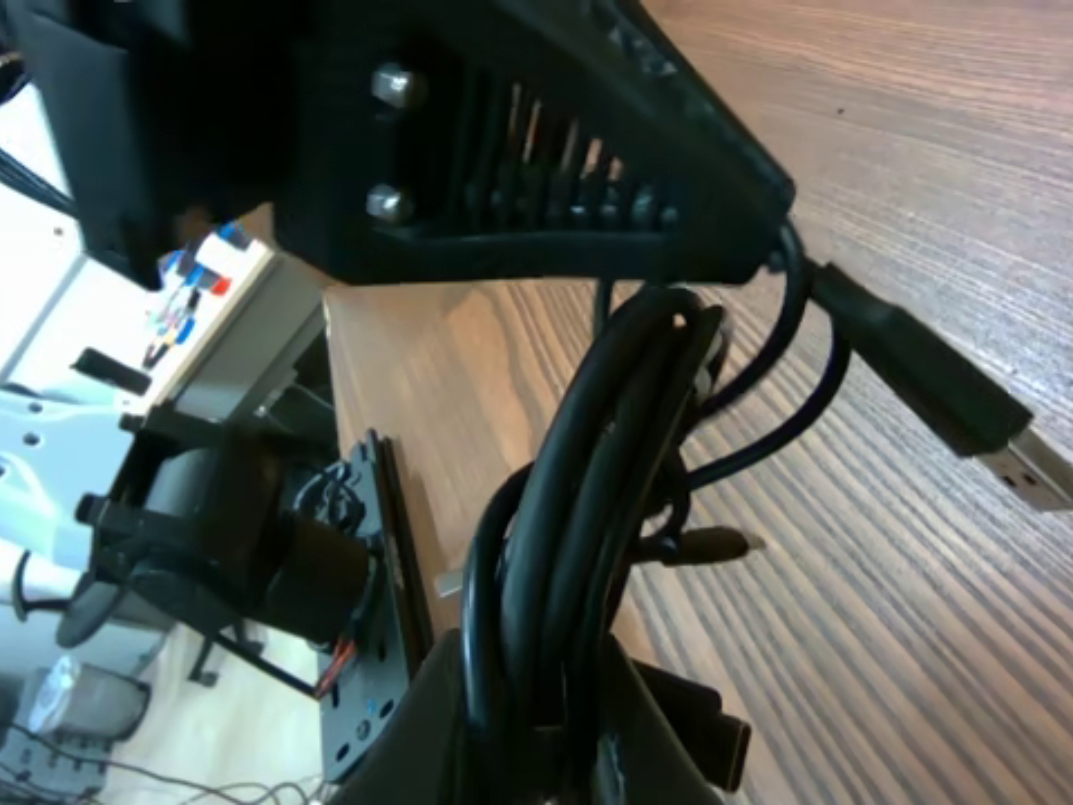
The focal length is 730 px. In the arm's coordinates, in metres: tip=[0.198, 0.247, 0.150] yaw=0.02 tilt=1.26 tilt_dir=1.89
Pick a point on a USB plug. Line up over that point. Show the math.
USB plug: pixel (957, 414)
Where the gripper would land: below the image
Error right in the image ≈ 0.055 m
Error up in the image ≈ 0.032 m
Image right, in the arm's axes = (cos(yaw), sin(yaw)) = (cos(0.02), sin(0.02)) = (1.000, 0.020)
Image up, in the arm's axes = (-sin(yaw), cos(yaw)) = (-0.020, 1.000)
Move = error right · image right + error up · image up = 0.055 · (1.000, 0.020) + 0.032 · (-0.020, 1.000) = (0.054, 0.033) m
Goal = tip + move = (0.198, 0.247) + (0.054, 0.033) = (0.252, 0.280) m
Distance to move = √(0.054² + 0.033²) = 0.063 m
Lined up before the move (within 0.02 m)? 0.063 ≥ 0.02, so no
